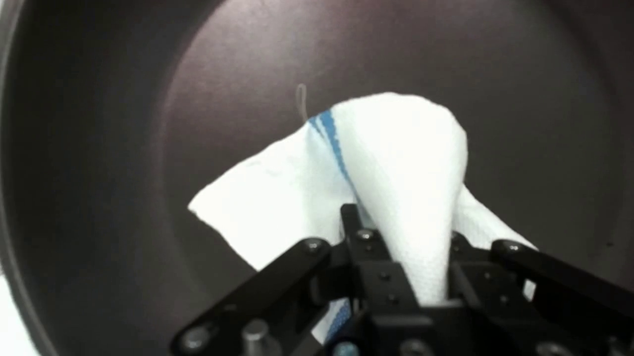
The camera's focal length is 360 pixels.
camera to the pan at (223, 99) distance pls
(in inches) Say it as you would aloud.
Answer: seven inches
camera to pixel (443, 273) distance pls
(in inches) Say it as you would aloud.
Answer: four inches
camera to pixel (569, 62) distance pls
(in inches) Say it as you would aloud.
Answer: seven inches
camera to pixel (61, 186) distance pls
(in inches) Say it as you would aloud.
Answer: seven inches
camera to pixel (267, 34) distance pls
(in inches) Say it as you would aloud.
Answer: seven inches
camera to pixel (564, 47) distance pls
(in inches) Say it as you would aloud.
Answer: seven inches
